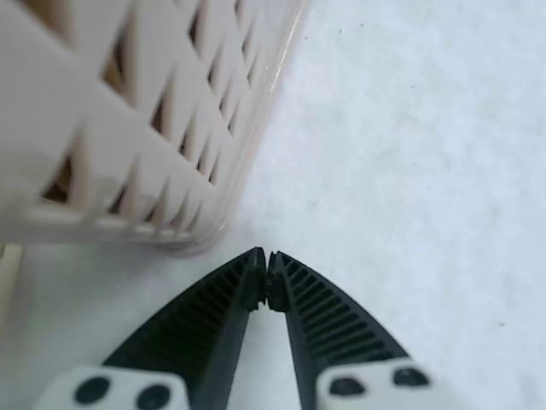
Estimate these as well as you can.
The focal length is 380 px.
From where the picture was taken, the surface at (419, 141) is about 5.6 inches away.
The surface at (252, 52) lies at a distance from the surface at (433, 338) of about 4.4 inches.
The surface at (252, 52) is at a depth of 3.8 inches.
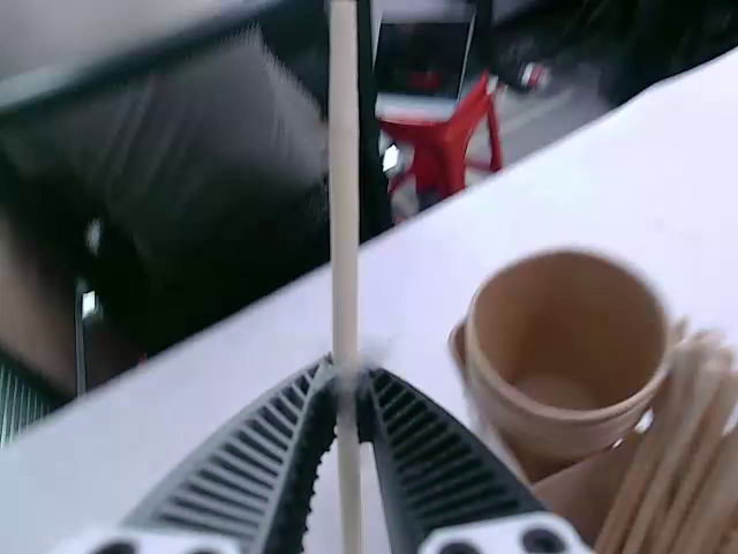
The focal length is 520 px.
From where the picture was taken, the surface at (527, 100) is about 81.2 inches away.
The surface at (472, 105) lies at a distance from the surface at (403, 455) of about 52.1 inches.
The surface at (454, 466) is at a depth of 3.7 inches.
